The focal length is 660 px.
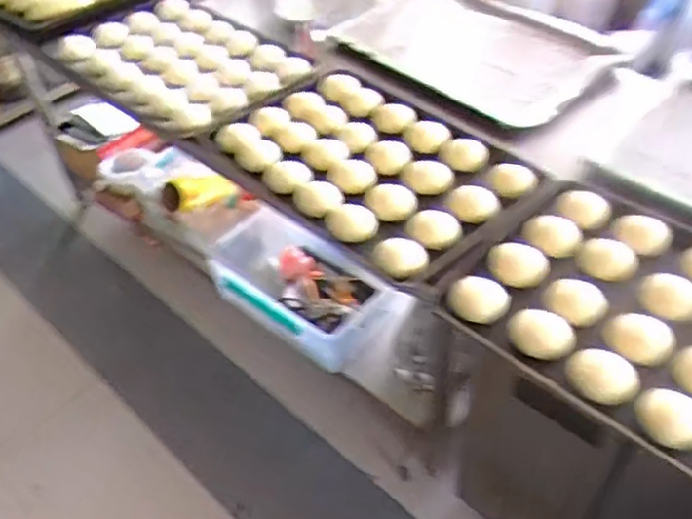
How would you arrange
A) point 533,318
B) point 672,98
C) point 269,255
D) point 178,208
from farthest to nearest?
point 269,255, point 178,208, point 672,98, point 533,318

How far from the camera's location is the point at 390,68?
1.75m

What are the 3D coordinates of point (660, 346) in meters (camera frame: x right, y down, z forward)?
(0.436, 0.121, 0.910)

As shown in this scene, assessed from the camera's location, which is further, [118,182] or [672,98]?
[118,182]

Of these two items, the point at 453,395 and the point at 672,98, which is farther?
the point at 453,395

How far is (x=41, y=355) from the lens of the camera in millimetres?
2060

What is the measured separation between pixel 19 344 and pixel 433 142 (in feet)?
4.94

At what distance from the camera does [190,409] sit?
212.5 centimetres

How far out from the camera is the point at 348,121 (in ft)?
4.62

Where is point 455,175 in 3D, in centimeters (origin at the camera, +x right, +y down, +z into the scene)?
(20.4, -15.7, 122.1)

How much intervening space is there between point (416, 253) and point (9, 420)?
1.42 metres

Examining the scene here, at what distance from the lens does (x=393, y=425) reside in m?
1.72

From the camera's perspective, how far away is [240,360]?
1981 mm

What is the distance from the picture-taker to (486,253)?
3.482 feet

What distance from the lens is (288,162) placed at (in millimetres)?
1267

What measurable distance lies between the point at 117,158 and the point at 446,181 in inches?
53.46

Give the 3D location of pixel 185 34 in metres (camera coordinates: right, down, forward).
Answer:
(-0.395, -0.554, 1.617)

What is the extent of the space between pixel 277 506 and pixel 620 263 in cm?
107.2

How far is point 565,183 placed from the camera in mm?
1194

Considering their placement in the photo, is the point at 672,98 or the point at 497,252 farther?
the point at 672,98

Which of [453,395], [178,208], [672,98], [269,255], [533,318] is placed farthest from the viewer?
[269,255]

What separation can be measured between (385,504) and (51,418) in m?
1.00

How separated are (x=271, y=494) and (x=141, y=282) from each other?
2.992 ft
